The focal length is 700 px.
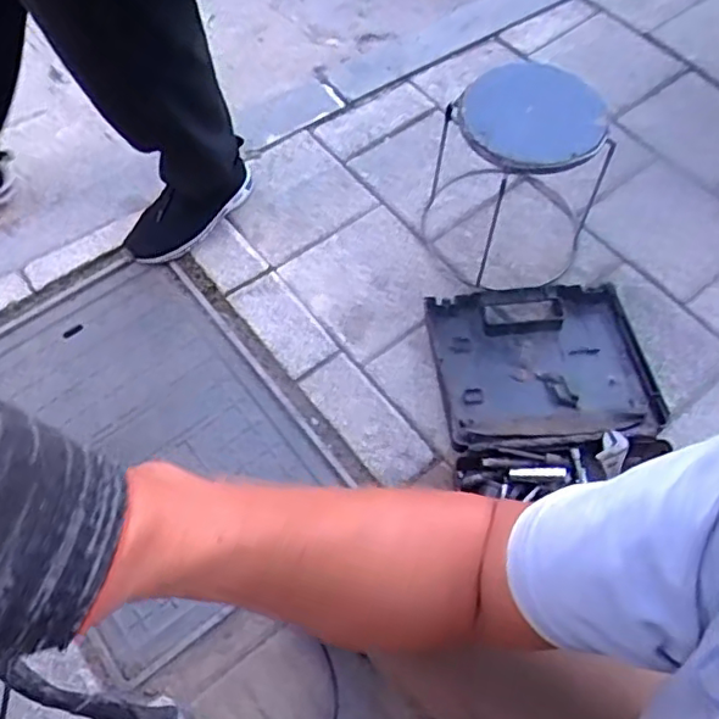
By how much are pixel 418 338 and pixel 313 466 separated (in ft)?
0.898

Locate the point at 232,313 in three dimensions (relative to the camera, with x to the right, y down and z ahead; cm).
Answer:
(-21.6, -7.7, 118.1)

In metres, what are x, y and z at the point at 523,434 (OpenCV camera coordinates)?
(0.239, 0.109, 1.017)

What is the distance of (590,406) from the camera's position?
3.444 feet

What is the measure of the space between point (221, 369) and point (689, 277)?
2.689ft

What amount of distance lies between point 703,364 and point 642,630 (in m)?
0.915

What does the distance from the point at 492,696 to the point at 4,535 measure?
37.9cm

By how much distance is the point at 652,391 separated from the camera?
1.087 metres

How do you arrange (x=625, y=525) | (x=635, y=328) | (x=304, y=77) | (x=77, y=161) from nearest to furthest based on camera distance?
1. (x=625, y=525)
2. (x=635, y=328)
3. (x=77, y=161)
4. (x=304, y=77)

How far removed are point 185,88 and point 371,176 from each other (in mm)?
431

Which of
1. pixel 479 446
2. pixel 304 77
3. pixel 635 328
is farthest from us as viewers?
pixel 304 77

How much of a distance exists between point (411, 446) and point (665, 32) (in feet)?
3.849

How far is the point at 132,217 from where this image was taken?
1266 mm

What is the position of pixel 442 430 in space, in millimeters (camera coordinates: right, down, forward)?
(130, 111, 1088)

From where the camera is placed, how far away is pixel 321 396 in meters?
1.113

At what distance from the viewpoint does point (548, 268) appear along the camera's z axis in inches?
47.84

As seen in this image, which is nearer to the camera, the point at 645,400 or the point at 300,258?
the point at 645,400

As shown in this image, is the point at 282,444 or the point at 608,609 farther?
the point at 282,444

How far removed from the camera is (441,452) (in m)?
1.075

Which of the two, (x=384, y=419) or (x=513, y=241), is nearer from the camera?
(x=384, y=419)

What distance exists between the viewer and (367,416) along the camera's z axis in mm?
1091

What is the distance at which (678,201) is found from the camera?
127.4cm

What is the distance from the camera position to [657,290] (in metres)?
1.194
